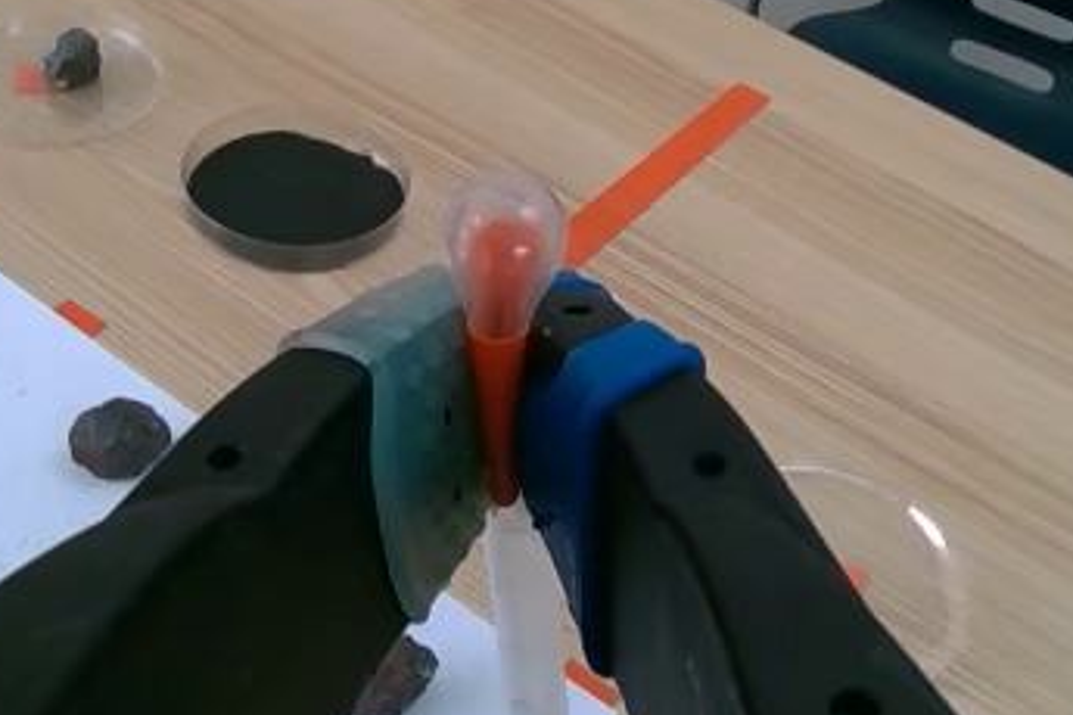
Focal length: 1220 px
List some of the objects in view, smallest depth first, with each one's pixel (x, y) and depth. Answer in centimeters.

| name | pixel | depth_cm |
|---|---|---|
| dark rock | [113, 439] | 37.1 |
| petri dish | [884, 539] | 42.0 |
| black powder | [269, 188] | 48.6 |
| petri dish | [293, 188] | 48.9 |
| dark rock | [73, 60] | 50.3 |

